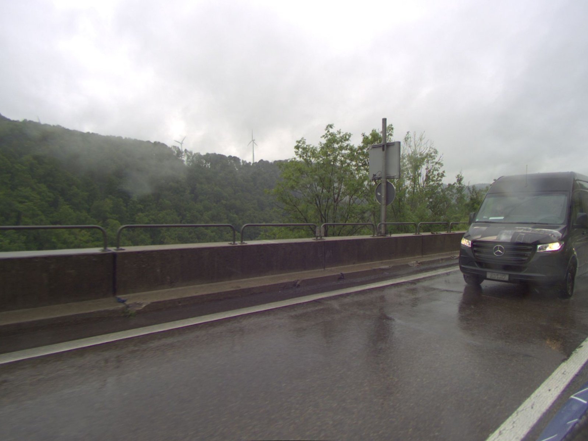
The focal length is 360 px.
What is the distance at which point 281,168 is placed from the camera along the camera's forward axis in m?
20.2

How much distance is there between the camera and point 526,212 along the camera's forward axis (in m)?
9.00

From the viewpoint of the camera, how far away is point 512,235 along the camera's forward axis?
7.31m

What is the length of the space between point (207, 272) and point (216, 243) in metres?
0.61

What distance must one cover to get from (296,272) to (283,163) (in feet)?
39.5

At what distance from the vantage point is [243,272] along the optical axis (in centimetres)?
754

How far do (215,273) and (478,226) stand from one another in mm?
5746

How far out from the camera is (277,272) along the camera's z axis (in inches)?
322

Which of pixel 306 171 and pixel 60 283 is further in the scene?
pixel 306 171

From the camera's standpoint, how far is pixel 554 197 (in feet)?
28.7

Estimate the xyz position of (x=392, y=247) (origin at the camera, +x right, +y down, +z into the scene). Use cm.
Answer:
(303, 82, 1133)

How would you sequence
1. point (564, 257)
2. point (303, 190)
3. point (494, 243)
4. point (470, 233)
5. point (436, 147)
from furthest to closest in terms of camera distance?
1. point (436, 147)
2. point (303, 190)
3. point (494, 243)
4. point (470, 233)
5. point (564, 257)

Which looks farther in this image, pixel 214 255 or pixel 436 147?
pixel 436 147

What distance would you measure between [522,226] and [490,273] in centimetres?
112

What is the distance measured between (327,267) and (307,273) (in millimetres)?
1047

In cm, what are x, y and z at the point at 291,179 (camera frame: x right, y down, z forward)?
(-14, -185, 1685)

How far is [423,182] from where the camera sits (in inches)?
1402

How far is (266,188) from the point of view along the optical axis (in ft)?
64.9

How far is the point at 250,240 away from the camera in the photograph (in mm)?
8087

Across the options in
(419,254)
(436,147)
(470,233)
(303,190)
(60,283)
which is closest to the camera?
(60,283)

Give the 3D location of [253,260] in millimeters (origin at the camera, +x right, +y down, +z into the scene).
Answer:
(-875, 817, 7722)

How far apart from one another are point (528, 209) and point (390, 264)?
361 cm

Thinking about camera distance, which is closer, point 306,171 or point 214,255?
point 214,255
